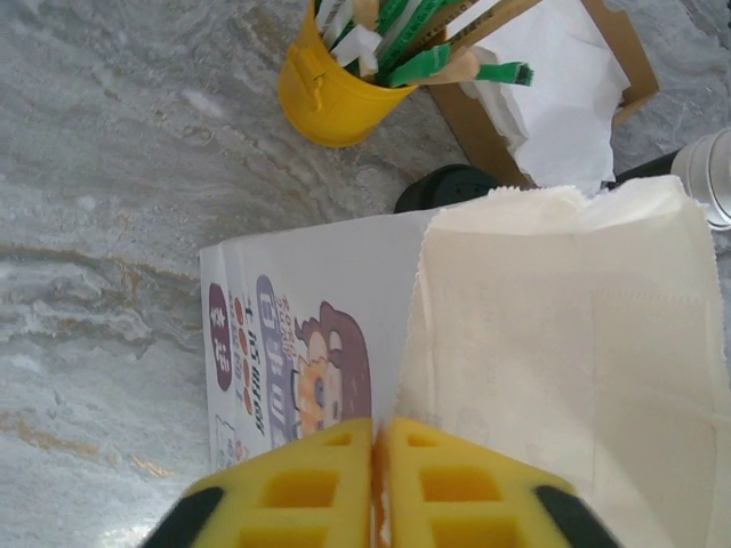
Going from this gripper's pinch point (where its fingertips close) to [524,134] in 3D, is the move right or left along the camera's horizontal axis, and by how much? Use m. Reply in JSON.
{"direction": "right", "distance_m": 0.124}

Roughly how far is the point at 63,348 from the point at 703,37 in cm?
79.8

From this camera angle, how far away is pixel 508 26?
431mm

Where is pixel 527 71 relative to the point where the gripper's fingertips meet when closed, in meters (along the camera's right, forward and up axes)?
(0.072, 0.116, 0.130)

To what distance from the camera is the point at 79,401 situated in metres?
0.308

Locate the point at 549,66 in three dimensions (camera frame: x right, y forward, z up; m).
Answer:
(0.180, 0.447, 0.209)

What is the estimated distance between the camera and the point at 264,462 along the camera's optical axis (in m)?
0.071

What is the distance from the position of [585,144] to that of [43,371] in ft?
1.517

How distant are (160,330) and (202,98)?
0.182 m

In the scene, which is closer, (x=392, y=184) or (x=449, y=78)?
(x=449, y=78)

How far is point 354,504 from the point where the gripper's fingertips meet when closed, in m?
0.033

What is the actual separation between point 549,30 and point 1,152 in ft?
1.596

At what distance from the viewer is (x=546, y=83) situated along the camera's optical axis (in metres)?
0.443

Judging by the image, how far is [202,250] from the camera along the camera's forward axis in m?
0.321

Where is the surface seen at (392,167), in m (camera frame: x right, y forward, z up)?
(0.019, 0.407, 0.098)

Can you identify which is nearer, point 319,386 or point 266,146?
point 319,386

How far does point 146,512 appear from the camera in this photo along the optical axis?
0.319 metres

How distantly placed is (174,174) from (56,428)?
0.644ft

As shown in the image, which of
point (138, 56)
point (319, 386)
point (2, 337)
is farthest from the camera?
point (138, 56)

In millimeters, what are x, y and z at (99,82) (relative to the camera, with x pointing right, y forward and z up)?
(-198, 324, 140)

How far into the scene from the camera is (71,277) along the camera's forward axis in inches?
12.22

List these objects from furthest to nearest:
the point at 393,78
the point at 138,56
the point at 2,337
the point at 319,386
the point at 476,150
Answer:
the point at 476,150 > the point at 138,56 > the point at 2,337 > the point at 393,78 > the point at 319,386

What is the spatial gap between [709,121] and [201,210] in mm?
640

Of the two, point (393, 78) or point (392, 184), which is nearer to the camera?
point (393, 78)

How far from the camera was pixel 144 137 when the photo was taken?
0.333 m

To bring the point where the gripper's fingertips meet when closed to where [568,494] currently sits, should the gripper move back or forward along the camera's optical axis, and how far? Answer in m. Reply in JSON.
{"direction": "back", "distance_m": 0.032}

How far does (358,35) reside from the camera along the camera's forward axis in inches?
7.82
